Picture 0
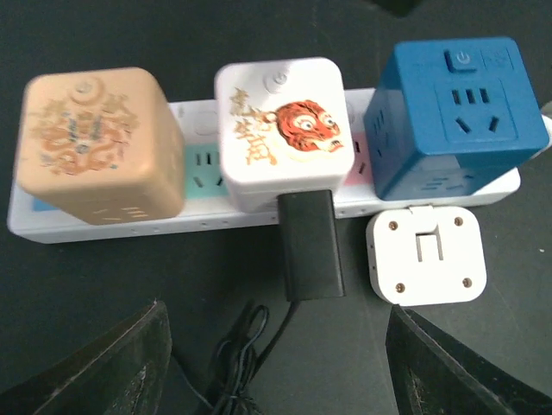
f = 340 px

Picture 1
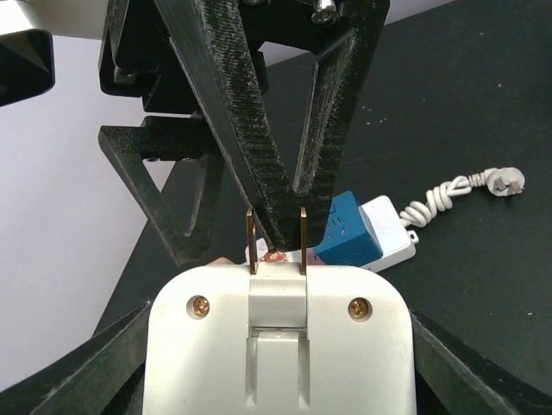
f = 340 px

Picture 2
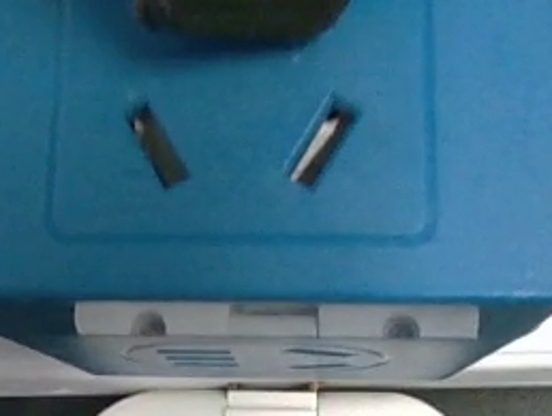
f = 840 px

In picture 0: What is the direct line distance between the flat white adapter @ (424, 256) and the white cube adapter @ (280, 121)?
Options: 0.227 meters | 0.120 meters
0.120 meters
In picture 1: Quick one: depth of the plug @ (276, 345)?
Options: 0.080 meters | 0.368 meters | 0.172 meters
0.080 meters
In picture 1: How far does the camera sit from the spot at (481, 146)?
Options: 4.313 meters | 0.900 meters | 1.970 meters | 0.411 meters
0.411 meters
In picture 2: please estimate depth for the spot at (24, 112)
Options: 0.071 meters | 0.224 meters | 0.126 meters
0.071 meters
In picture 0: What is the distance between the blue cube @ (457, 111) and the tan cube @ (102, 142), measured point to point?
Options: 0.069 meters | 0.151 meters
0.151 meters
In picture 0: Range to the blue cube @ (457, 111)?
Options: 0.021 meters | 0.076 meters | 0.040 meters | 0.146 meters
0.146 meters
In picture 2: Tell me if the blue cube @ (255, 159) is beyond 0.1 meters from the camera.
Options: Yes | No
No
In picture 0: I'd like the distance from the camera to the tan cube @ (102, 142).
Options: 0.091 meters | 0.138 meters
0.138 meters
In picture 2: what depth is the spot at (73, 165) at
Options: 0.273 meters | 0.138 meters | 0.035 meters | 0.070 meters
0.070 meters
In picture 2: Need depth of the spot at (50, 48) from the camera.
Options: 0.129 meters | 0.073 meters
0.073 meters
